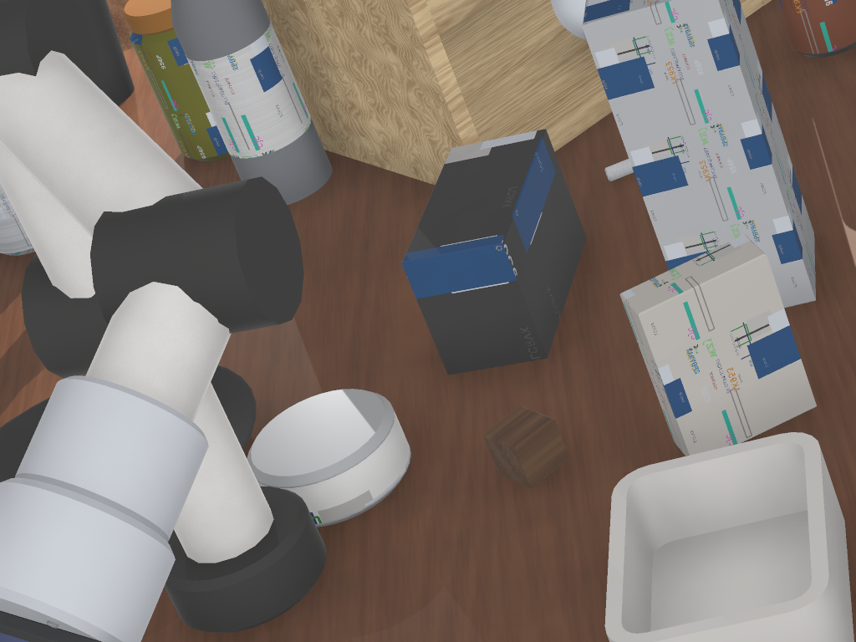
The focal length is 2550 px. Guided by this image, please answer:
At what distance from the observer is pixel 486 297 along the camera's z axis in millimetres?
1409

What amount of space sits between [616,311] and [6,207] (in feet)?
1.693

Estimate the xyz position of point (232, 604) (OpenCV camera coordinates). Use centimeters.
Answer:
(-9.9, 14.4, 129.1)

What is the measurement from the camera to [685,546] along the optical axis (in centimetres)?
122.8

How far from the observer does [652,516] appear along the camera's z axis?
122.6 centimetres

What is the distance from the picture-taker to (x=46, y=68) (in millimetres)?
1146

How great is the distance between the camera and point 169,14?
5.737 feet

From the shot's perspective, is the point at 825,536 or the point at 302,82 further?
the point at 302,82

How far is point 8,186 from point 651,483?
33.5 cm

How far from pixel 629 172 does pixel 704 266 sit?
319 millimetres

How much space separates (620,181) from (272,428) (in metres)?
0.305

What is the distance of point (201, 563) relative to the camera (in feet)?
4.278

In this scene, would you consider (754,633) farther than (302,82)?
No

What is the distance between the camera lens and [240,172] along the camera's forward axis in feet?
5.611

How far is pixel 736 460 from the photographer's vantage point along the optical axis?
3.958 ft

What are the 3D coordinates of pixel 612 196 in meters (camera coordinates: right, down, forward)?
(0.113, -0.076, 1.558)

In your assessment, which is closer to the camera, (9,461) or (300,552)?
(300,552)

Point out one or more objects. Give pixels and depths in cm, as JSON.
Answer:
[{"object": "can", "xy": [333, 453], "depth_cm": 134.9}]
